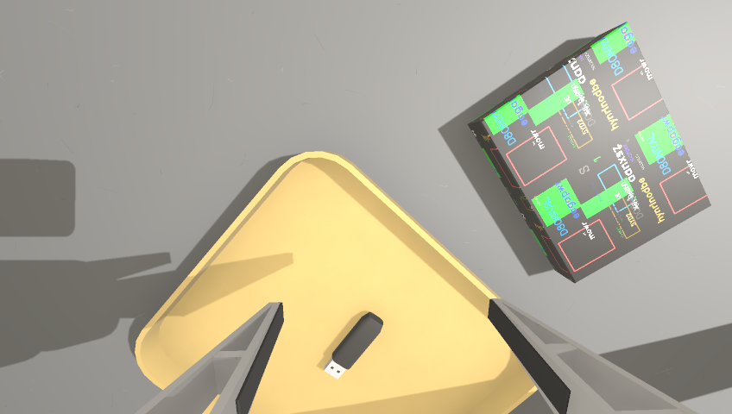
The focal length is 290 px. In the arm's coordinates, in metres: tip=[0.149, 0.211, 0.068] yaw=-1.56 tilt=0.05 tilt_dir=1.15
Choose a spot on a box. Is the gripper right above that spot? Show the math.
Box: at (592, 156)
Going straight down, the gripper lands at: (377, 227)
Offset right in the picture ≈ 0.117 m
Offset up in the picture ≈ 0.046 m
Picture right, in the arm's axes = (cos(yaw), sin(yaw)) = (cos(-1.56), sin(-1.56)) = (0.011, -1.000)
Picture up, in the arm's axes = (-sin(yaw), cos(yaw)) = (1.000, 0.011)
Move = offset right · picture right + offset up · picture up = 0.117 · (0.011, -1.000) + 0.046 · (1.000, 0.011) = (0.047, -0.116) m
New position = tip + move = (0.149, 0.211) + (0.047, -0.116) = (0.196, 0.095) m
Length of the move = √(0.047² + (-0.116)²) = 0.125 m
Lined up (within 0.02 m)? 0.125 ≥ 0.02, so no
